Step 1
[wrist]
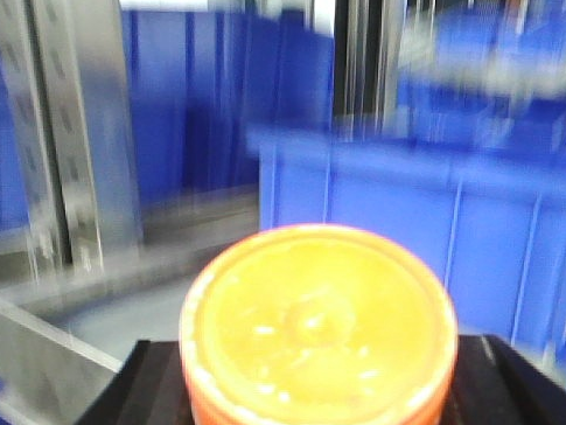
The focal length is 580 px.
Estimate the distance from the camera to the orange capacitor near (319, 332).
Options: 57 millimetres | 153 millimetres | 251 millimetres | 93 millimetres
93 millimetres

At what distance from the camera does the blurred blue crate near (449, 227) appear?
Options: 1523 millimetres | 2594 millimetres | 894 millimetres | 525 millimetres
525 millimetres

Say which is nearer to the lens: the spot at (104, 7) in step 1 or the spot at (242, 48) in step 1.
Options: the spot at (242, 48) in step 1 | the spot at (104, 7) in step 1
the spot at (104, 7) in step 1

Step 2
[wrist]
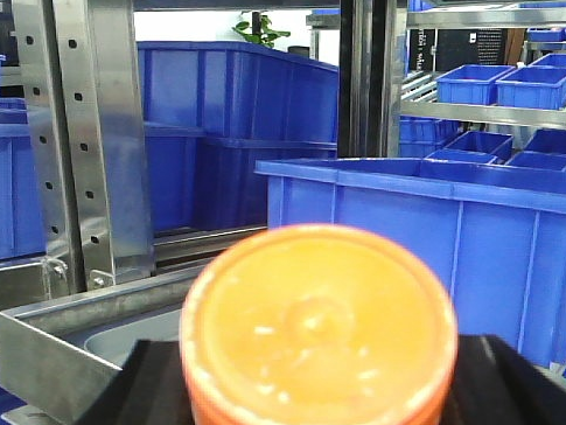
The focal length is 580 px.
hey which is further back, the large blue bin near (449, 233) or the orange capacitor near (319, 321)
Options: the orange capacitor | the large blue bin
the large blue bin

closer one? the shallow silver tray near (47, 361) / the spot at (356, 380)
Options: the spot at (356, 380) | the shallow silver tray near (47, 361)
the spot at (356, 380)

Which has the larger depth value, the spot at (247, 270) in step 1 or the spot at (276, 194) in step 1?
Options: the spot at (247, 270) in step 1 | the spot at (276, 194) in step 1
the spot at (276, 194) in step 1

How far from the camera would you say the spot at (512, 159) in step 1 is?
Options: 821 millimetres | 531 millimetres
821 millimetres

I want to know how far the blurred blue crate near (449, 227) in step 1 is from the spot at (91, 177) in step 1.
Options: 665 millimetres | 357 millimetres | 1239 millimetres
357 millimetres

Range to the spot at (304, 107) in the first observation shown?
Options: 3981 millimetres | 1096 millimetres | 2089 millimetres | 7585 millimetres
1096 millimetres

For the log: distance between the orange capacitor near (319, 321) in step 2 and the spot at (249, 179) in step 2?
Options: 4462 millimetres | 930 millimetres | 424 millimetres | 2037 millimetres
930 millimetres

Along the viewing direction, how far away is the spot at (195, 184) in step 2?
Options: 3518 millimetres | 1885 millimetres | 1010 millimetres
1010 millimetres

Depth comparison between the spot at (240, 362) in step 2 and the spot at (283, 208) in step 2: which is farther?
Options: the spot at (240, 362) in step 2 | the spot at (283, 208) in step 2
the spot at (283, 208) in step 2

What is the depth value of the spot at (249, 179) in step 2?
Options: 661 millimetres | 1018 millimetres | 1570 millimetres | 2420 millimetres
1018 millimetres

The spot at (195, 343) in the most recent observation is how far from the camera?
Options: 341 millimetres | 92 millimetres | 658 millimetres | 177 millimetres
92 millimetres

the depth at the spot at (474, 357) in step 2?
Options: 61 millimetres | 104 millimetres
104 millimetres

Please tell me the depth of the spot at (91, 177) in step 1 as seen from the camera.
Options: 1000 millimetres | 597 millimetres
597 millimetres

